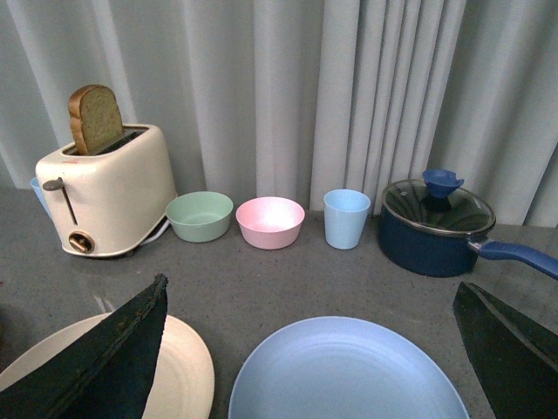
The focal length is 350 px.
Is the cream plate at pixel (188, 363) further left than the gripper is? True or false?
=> True.
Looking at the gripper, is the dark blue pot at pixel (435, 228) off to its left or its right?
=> Right.
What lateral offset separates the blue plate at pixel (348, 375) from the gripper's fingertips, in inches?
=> 2.6 inches right.
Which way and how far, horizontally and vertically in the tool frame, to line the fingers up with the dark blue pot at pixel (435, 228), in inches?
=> 8.3 inches right, 7.6 inches down.
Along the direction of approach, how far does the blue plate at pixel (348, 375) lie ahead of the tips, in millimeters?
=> 164 millimeters.
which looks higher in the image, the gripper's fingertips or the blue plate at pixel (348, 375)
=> The gripper's fingertips.
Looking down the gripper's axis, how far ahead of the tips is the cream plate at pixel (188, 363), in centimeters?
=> 16.5 centimeters.
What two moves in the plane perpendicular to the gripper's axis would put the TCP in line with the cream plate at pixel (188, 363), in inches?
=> 4.2 inches left, 10.1 inches down.
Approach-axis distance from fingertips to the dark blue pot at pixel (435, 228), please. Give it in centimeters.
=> 33.6 centimeters.
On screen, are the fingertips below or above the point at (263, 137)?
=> Below.
